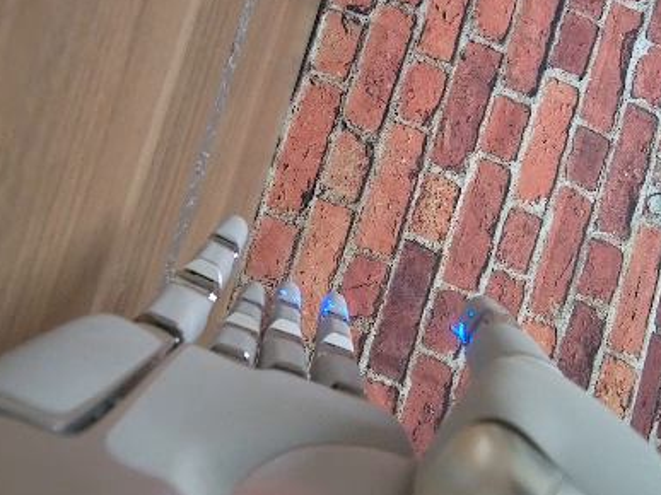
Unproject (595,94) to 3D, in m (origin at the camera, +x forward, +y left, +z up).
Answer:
(0.603, -0.399, 0.211)

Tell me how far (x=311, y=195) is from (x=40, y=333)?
16.28 inches

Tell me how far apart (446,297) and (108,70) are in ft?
1.57

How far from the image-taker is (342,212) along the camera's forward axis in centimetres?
54.6

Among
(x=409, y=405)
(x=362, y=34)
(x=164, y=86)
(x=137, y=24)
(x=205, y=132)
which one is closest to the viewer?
(x=137, y=24)

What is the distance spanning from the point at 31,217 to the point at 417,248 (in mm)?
471

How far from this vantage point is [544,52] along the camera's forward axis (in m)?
0.60

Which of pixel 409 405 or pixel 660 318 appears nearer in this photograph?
pixel 409 405

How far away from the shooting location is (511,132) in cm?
58.1

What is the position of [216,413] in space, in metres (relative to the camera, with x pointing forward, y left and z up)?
(0.064, 0.020, -0.027)

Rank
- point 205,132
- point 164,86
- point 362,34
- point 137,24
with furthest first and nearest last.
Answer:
point 362,34, point 205,132, point 164,86, point 137,24

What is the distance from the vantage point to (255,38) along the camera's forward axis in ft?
1.10

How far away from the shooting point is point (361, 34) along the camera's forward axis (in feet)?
1.91

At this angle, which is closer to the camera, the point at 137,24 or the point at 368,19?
the point at 137,24

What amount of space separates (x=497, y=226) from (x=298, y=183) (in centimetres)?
29.5

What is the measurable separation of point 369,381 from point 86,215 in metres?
0.43

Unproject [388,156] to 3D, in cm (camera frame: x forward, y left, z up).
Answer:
(56.1, -8.3, 11.9)

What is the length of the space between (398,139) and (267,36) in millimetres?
257

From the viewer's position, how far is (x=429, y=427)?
519mm

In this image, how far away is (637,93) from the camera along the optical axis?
2.009 feet

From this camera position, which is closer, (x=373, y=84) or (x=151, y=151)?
(x=151, y=151)

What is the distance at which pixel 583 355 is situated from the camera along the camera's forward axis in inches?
21.78

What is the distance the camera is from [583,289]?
1.853 feet
